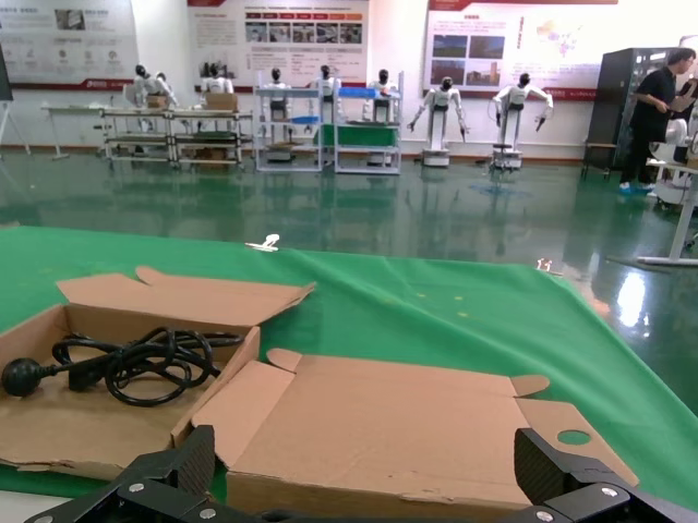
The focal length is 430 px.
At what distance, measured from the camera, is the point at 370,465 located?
0.31 metres

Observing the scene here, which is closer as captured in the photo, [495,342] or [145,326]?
[145,326]

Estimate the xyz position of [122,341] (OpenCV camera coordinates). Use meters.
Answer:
(-0.272, 0.093, 0.505)

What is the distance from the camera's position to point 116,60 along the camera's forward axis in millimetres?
5546

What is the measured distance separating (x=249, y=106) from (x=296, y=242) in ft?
12.17

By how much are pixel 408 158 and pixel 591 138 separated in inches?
92.84

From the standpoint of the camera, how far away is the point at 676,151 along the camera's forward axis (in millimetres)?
3030

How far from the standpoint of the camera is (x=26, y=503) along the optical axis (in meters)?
0.33

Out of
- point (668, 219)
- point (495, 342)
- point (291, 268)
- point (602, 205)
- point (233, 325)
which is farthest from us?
point (602, 205)

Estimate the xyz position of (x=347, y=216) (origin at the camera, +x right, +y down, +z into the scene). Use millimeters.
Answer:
(-31, -392, 3567)

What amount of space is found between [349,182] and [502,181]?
181.0 cm

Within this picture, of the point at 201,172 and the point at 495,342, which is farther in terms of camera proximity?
the point at 201,172

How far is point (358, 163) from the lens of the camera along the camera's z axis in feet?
17.47

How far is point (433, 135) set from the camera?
533.8cm

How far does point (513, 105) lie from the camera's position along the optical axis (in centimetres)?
525.2

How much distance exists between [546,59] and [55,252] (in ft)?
19.76

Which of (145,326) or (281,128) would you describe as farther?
(281,128)

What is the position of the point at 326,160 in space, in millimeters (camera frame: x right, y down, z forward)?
(-306, -1289, 5365)

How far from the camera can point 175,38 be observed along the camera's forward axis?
5606 millimetres

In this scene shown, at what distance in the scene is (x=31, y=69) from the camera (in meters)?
5.60

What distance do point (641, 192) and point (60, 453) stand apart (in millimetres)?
5672

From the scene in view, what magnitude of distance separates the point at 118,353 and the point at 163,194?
400.2 cm

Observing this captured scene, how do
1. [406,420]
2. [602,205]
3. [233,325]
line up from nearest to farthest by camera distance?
[406,420]
[233,325]
[602,205]
